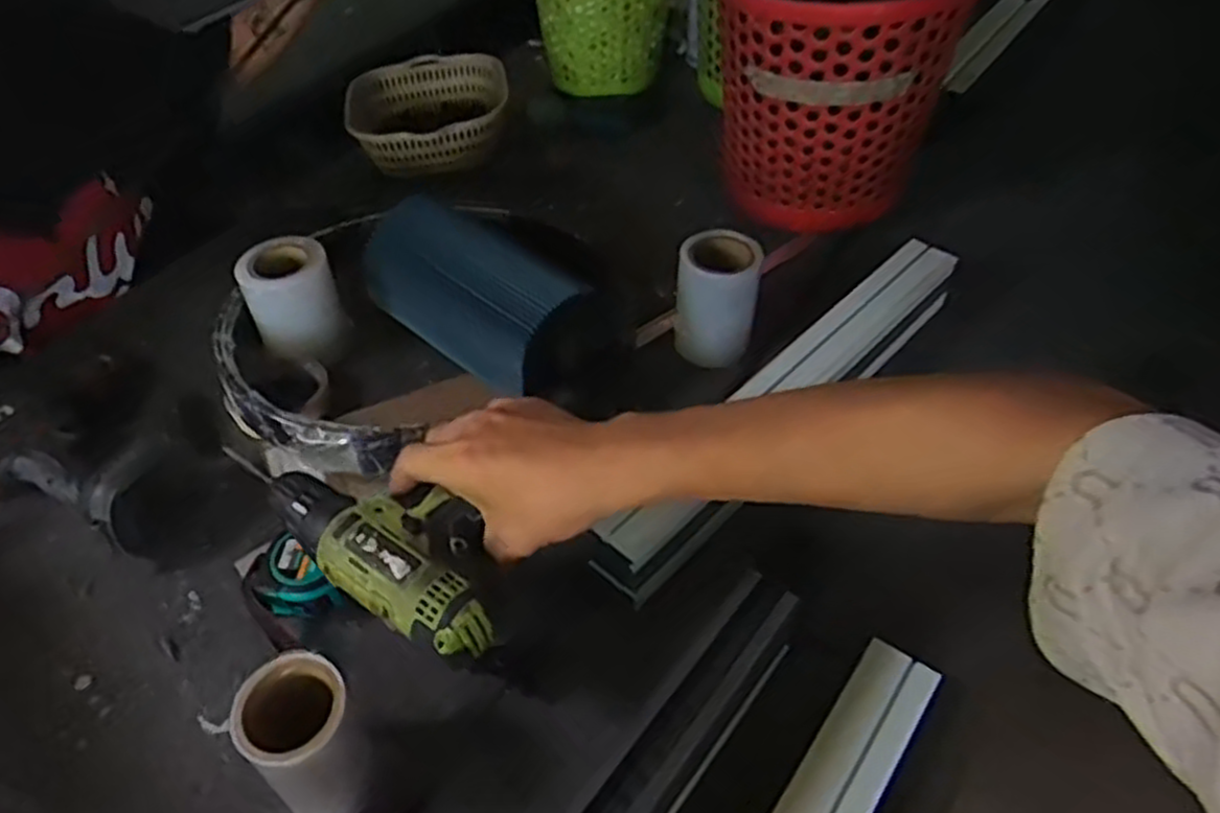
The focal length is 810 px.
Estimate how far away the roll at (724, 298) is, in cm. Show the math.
Edges: (725, 229), (704, 368)
Physical size ≈ 12.3 cm
Apparent size = √((725 - 704)² + (368 - 229)²) = 141 px
Depth = focal length · physical size / apparent size = 810 · 12.3 / 141 = 70.7 cm
